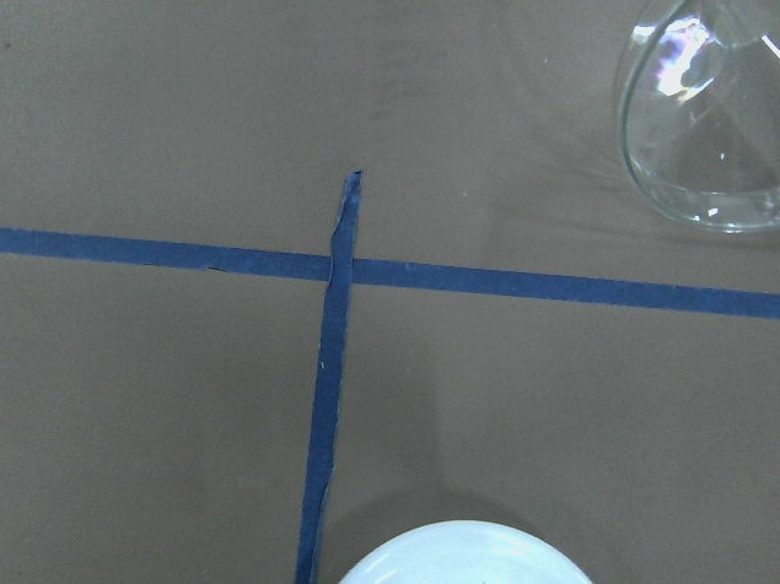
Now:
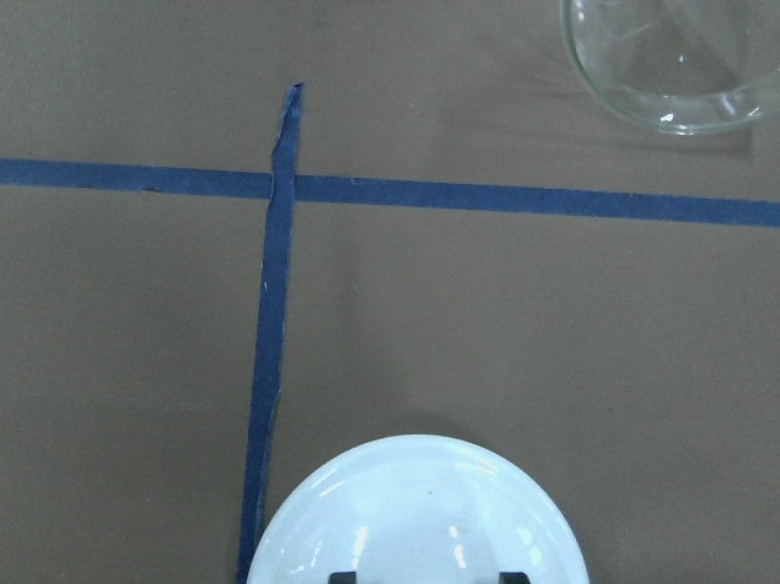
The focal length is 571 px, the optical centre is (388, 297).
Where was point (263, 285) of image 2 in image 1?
[320, 364]
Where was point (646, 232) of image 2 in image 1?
[688, 324]
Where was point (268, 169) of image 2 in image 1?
[327, 252]
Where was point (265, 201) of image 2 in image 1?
[324, 283]
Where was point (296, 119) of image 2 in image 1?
[355, 205]
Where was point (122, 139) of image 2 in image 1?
[190, 219]
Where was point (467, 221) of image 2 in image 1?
[516, 308]
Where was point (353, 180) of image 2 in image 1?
[408, 266]
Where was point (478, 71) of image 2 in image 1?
[528, 164]
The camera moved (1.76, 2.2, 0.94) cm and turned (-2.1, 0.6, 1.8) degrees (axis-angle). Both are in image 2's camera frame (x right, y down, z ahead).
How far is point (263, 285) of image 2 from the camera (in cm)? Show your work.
In image 1: (320, 364)
Lens distortion: small
Corrected for the turn = (320, 364) rotated by (2.1, -0.6, -1.8) degrees = (316, 345)
Disparity in y = 345 - 285 = 60 px
Pixels from centre = 345 - 297 = 48 px
Depth = (focal length × move down - pixels from centre × move ahead) / disparity = (571 × 2.2 - 48 × 0.94) / 60 = (1256.2 - 45.12) / 60 = 1211.08 / 60 = 20.2 cm
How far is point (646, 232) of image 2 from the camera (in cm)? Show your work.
In image 1: (688, 324)
Lens distortion: small
Corrected for the turn = (688, 324) rotated by (2.1, -0.6, -1.8) degrees = (681, 294)
Disparity in y = 294 - 232 = 62 px
Pixels from centre = 294 - 297 = -3 px
Depth = (focal length × move down - pixels from centre × move ahead) / disparity = (571 × 2.2 - (-3) × 0.94) / 62 = (1256.2 - (-2.82)) / 62 = 1259.02 / 62 = 20.3 cm
